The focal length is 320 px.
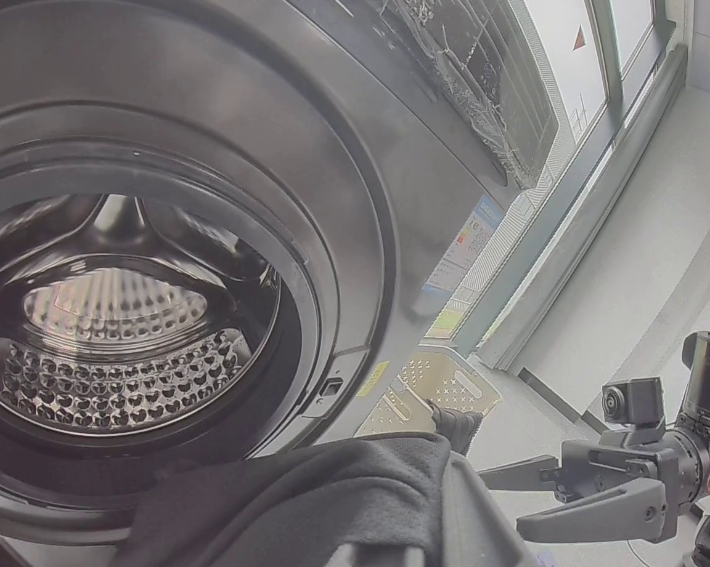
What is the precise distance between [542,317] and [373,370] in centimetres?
199.0

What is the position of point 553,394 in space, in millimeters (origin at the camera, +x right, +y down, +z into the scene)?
(1383, 812, 1915)

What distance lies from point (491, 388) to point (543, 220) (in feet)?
4.176

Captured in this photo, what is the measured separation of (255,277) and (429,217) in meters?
0.408

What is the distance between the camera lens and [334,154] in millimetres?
186

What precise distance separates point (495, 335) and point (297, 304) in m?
1.978

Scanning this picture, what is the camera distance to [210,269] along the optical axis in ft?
1.718

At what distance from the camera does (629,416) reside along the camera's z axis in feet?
0.494

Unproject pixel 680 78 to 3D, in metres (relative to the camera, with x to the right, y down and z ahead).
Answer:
(2.175, -1.496, 1.246)

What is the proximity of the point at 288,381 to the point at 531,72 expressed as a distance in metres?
0.359

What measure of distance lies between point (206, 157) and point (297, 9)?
0.275 ft

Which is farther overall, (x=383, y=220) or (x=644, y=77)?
(x=644, y=77)

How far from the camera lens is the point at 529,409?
5.598 feet

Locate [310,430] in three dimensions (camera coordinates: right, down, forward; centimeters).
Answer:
(-5.6, 17.0, 35.7)

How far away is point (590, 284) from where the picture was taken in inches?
69.04

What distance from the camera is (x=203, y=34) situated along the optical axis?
0.377ft

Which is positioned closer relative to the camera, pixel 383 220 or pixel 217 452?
pixel 383 220

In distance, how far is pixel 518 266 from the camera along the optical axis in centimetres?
176.7

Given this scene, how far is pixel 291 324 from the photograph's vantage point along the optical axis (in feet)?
0.929

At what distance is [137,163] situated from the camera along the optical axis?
13.5cm

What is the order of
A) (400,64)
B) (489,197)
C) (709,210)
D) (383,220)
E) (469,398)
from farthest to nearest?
1. (709,210)
2. (469,398)
3. (489,197)
4. (383,220)
5. (400,64)

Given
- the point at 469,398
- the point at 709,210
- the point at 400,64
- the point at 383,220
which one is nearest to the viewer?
the point at 400,64
